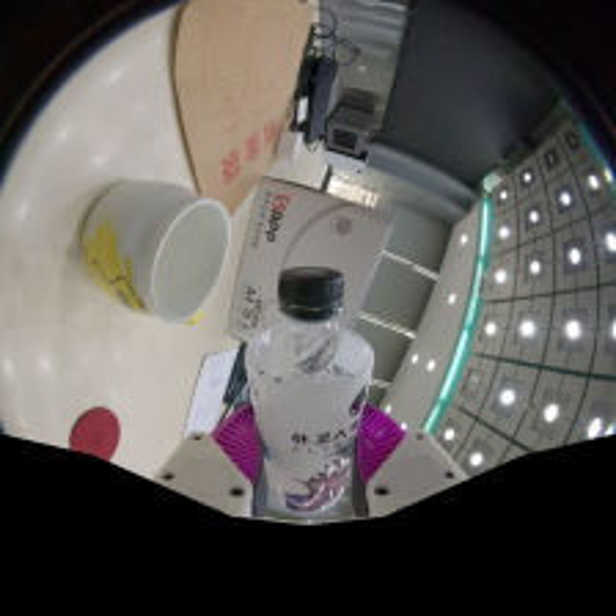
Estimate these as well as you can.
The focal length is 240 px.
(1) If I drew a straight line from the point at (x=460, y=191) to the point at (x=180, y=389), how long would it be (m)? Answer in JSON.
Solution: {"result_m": 4.93}
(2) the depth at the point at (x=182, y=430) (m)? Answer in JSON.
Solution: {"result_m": 0.38}
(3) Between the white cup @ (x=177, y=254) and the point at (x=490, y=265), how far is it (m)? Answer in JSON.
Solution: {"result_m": 3.86}
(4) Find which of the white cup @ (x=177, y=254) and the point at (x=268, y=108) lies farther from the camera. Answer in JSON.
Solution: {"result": "point at (x=268, y=108)"}
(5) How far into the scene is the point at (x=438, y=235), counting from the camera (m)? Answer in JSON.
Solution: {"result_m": 4.81}
